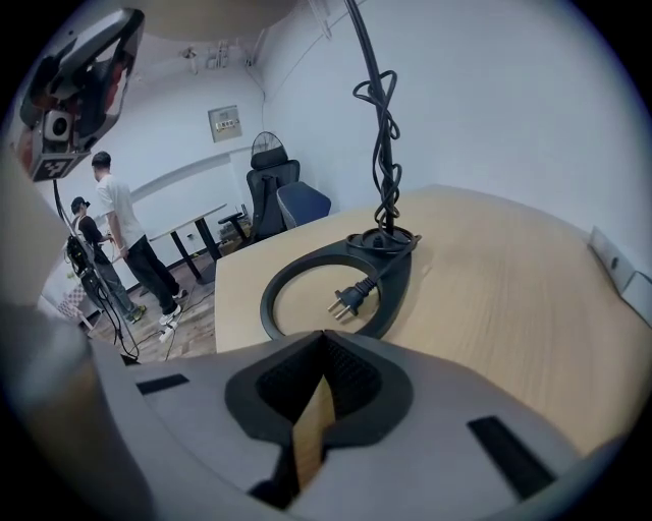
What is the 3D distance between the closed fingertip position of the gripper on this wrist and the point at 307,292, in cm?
7.5

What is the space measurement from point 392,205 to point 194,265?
2090 mm

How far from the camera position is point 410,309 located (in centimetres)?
13.8

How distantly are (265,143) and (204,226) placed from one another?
1.19 m

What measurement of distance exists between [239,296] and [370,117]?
1.23 meters

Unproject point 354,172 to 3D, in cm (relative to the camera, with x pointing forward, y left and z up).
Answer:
(118.4, -22.6, 70.0)

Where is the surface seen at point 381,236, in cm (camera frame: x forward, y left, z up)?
(21.0, -7.7, 2.7)

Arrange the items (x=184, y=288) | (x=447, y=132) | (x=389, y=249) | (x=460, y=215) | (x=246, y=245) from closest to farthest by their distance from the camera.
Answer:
(x=389, y=249)
(x=460, y=215)
(x=447, y=132)
(x=246, y=245)
(x=184, y=288)

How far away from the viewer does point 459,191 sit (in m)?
0.52

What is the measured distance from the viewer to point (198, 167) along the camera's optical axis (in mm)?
1748

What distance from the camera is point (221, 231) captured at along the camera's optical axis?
6.813ft

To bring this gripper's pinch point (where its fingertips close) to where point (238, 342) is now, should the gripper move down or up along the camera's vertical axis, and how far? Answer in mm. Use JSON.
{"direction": "down", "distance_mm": 35}

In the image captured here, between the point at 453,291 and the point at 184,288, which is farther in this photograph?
the point at 184,288

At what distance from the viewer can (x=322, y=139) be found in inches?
50.28

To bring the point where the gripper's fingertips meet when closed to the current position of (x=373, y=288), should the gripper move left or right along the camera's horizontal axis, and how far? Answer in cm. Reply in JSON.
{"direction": "right", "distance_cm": 5.6}

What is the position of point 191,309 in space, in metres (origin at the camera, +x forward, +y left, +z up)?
(1.146, 1.310, -0.522)

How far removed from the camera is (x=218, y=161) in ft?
6.20

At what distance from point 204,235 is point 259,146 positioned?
4.199ft

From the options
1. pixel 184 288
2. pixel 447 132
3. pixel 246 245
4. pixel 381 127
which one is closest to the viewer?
pixel 381 127

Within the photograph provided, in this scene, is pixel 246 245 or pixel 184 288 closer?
pixel 246 245

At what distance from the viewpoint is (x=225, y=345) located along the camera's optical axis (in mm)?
127

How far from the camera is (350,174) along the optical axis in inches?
48.04

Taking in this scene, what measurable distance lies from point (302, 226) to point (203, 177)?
2.66 m

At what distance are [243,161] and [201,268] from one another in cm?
178.3

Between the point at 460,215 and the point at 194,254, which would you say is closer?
the point at 460,215

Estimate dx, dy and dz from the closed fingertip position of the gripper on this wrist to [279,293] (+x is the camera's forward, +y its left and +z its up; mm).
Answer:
(76, 52, 6)

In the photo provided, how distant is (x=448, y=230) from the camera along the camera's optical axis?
0.26m
